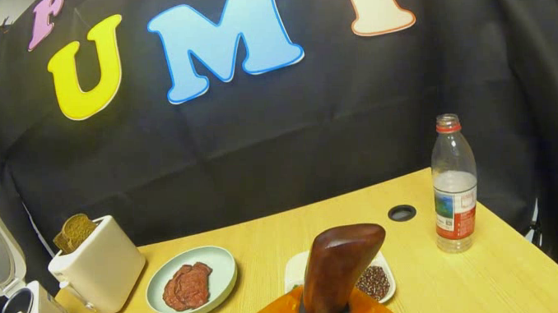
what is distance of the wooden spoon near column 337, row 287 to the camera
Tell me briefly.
Along the camera's viewing axis, the wooden spoon near column 337, row 287 is 89 mm out.
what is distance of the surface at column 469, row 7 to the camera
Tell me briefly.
Along the camera's viewing axis, the surface at column 469, row 7 is 439 mm out.
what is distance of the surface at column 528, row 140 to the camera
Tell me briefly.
Along the camera's viewing axis, the surface at column 528, row 140 is 422 mm out.
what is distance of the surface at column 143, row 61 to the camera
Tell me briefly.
Along the camera's viewing axis, the surface at column 143, row 61 is 603 mm out.
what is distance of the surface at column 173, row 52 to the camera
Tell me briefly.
Along the camera's viewing axis, the surface at column 173, row 52 is 595 mm out.
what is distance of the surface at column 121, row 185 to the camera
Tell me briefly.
Along the camera's viewing axis, the surface at column 121, row 185 is 700 mm out.
